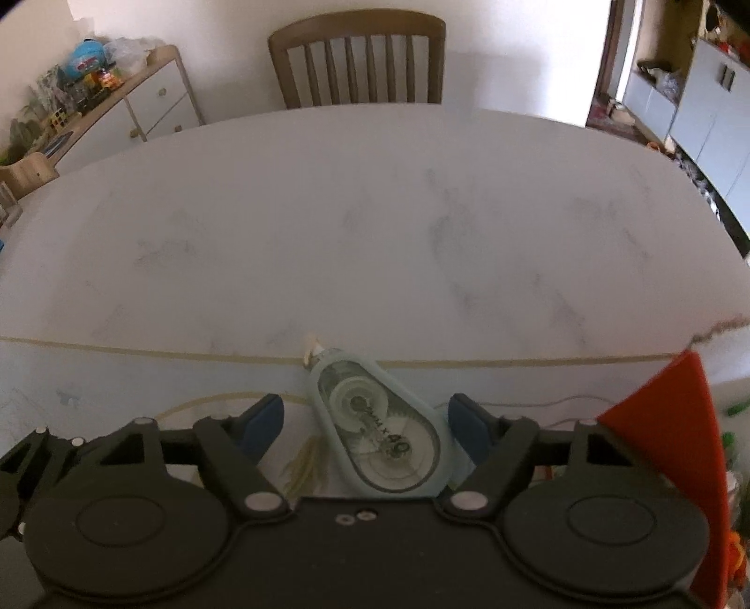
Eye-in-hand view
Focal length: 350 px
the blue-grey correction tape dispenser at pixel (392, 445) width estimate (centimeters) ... 4.6
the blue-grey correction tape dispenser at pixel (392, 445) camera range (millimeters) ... 142
